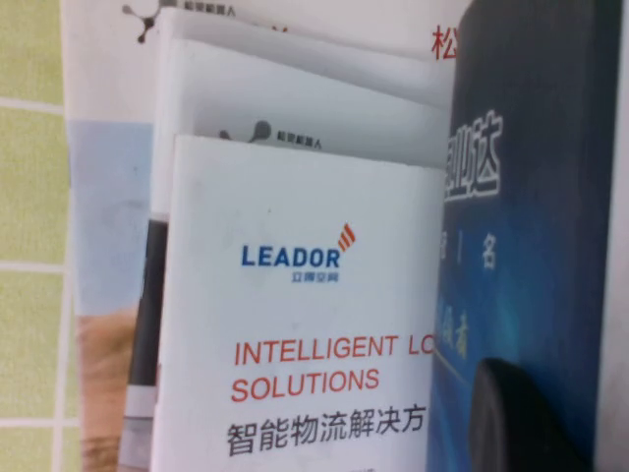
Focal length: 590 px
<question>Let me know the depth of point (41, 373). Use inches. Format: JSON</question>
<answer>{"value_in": 8}</answer>
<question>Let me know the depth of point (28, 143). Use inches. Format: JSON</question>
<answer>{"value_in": 7}</answer>
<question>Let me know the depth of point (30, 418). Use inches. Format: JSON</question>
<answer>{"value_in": 8}</answer>
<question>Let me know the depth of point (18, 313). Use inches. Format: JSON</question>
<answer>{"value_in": 8}</answer>
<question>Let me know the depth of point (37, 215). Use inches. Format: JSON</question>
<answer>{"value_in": 8}</answer>
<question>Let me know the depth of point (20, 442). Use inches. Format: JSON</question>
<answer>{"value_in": 8}</answer>
